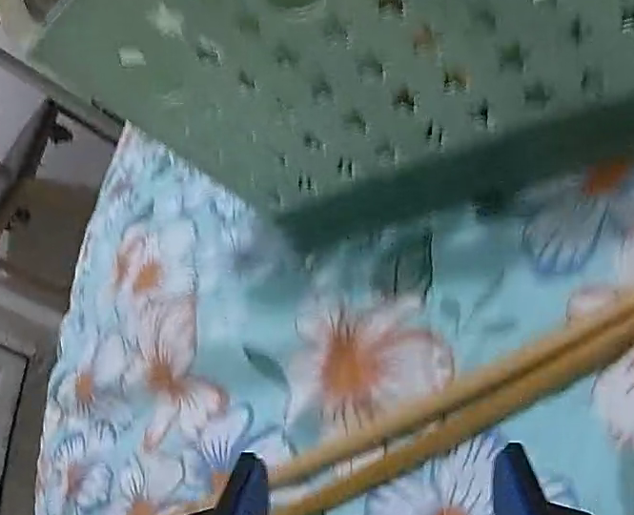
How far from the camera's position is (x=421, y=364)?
17.6cm

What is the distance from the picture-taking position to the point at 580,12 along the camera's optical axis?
0.432 ft

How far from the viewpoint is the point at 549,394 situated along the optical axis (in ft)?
0.485

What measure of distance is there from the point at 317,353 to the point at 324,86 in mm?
90

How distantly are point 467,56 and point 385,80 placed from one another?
0.085 feet

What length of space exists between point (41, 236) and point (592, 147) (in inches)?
75.07

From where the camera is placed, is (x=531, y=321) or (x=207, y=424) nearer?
(x=531, y=321)

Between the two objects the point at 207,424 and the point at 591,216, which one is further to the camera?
the point at 207,424

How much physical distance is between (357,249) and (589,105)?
0.334 ft

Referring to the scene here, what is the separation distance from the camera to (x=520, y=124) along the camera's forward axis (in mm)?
172

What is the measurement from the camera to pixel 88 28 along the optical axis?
0.530 feet

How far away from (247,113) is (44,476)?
10.30 inches

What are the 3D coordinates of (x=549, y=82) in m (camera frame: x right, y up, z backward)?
(0.065, 0.052, -0.155)

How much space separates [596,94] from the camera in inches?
6.05

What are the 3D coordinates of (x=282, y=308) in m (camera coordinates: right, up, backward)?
(-0.013, -0.020, -0.228)

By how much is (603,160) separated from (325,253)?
114 millimetres

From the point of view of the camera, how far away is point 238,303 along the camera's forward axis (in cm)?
24.2

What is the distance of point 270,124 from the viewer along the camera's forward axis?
19.4 centimetres

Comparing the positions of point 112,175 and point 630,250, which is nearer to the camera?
point 630,250

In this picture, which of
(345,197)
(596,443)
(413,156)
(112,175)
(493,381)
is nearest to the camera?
(596,443)

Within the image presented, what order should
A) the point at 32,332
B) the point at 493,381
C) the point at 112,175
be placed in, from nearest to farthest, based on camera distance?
the point at 493,381
the point at 112,175
the point at 32,332

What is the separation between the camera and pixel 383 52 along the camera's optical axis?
159mm

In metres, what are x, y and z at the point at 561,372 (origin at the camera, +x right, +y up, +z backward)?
(0.066, -0.030, -0.146)
